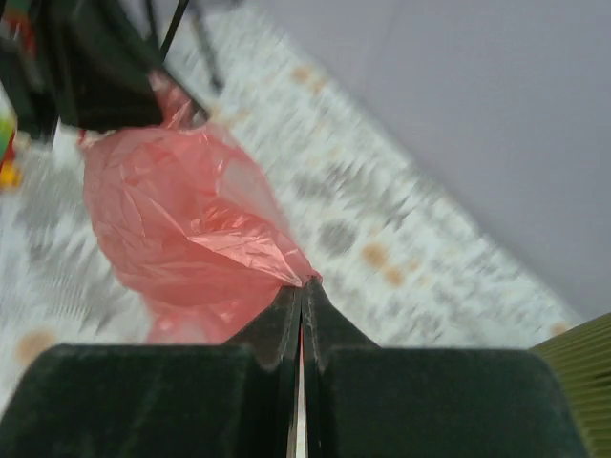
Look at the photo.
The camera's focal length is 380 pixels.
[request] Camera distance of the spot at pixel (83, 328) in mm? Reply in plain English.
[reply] Looking through the camera, the spot at pixel (83, 328) is about 414 mm away.
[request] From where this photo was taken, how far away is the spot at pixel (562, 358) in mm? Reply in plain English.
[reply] From where the picture was taken, the spot at pixel (562, 358) is about 294 mm away.
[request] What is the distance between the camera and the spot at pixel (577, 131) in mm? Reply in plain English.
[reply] From where the picture was taken, the spot at pixel (577, 131) is about 456 mm away.
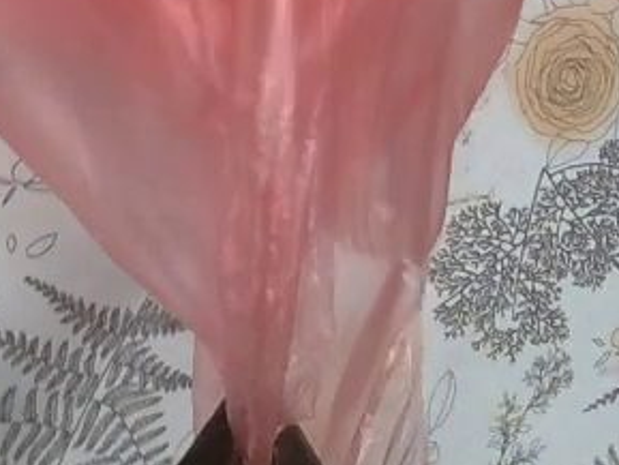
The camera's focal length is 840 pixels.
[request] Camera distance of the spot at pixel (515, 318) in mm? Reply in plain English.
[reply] Looking through the camera, the spot at pixel (515, 318) is about 280 mm away.
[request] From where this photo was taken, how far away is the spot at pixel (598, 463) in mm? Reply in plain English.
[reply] From where the picture was taken, the spot at pixel (598, 463) is about 299 mm away.
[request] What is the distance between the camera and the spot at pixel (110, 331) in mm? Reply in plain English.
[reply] From where the picture was taken, the spot at pixel (110, 331) is about 243 mm away.
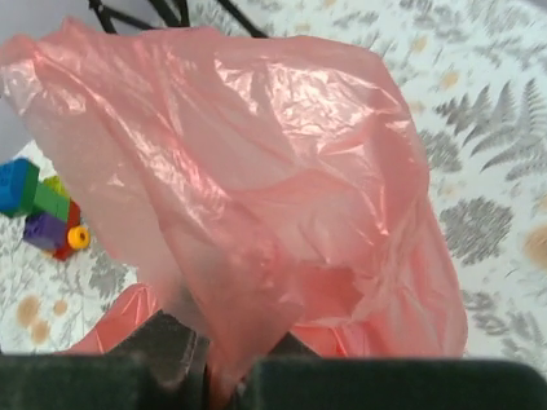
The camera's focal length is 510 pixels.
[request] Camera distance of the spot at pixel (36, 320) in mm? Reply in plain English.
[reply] Looking through the camera, the spot at pixel (36, 320) is about 605 mm away.
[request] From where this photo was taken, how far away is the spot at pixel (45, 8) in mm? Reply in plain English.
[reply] From where the picture was taken, the spot at pixel (45, 8) is about 691 mm away.
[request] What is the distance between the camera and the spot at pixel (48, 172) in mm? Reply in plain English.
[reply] From where the picture was taken, the spot at pixel (48, 172) is about 713 mm away.
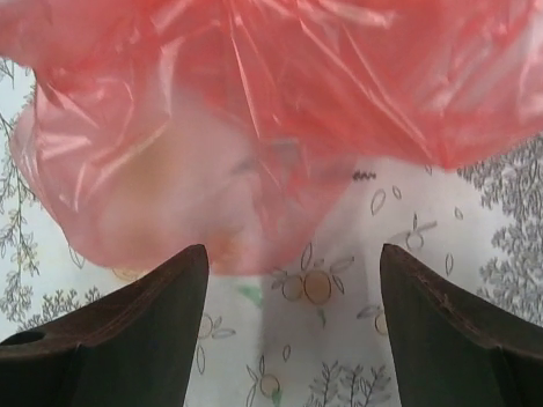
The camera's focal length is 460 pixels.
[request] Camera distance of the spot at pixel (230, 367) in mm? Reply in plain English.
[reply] Looking through the camera, the spot at pixel (230, 367) is about 185 mm away.
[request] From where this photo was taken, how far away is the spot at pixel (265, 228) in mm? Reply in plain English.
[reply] From where the picture was taken, the spot at pixel (265, 228) is about 182 mm away.
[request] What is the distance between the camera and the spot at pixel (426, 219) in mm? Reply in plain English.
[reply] From where the picture was taken, the spot at pixel (426, 219) is about 172 mm away.
